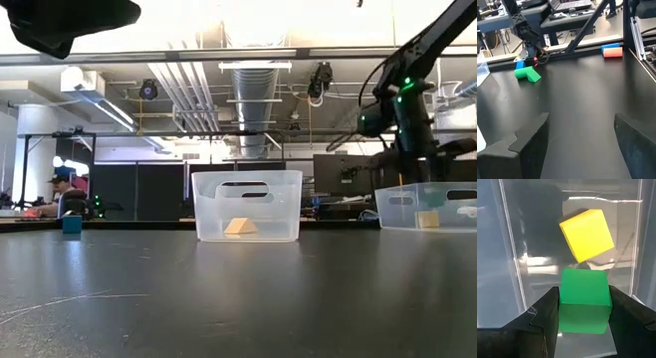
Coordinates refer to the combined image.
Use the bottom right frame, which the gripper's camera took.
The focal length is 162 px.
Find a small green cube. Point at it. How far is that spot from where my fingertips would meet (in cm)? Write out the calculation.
Where the fingertips would meet: pixel (586, 295), depth ≈ 10.9 cm
Small green cube: pixel (584, 291), depth ≈ 9.4 cm
Ahead = object depth − fingertip depth = 9.4 − 10.9 = -1.5 cm
Right of the fingertips ≈ -0.2 cm
Down from the fingertips ≈ -0.5 cm
Straight-line distance = √(ahead² + right² + down²) = √((-1.5)² + (-0.2)² + (-0.5)²) = 1.6 cm
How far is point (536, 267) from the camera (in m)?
0.171
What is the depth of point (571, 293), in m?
0.091
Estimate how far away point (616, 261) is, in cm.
17.9
